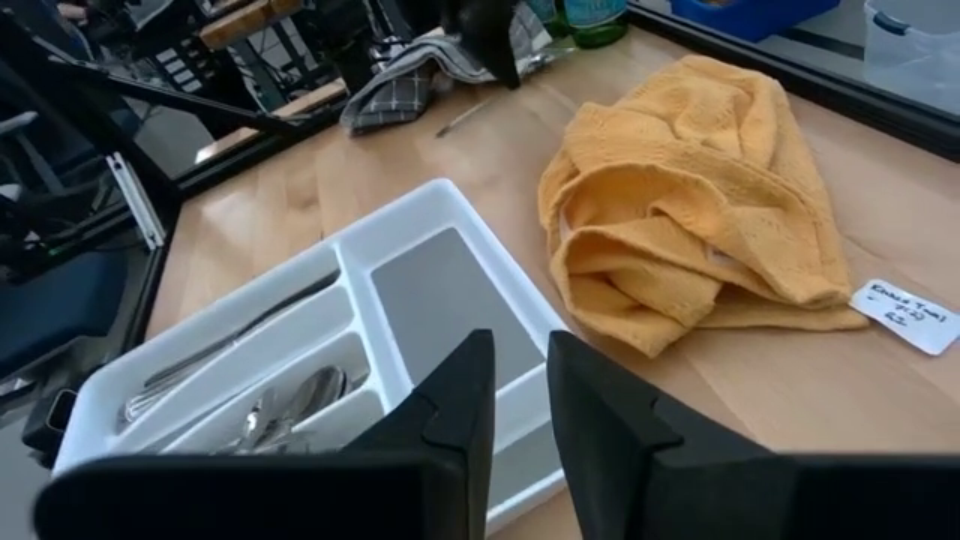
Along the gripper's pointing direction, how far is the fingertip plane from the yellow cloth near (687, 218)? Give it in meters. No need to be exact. 0.22
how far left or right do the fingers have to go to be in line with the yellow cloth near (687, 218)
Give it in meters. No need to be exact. right 0.13
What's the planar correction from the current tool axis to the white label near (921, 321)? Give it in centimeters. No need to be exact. right 25, down 7
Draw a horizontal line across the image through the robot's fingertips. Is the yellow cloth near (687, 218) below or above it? above
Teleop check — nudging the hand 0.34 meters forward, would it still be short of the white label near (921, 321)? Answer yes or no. no
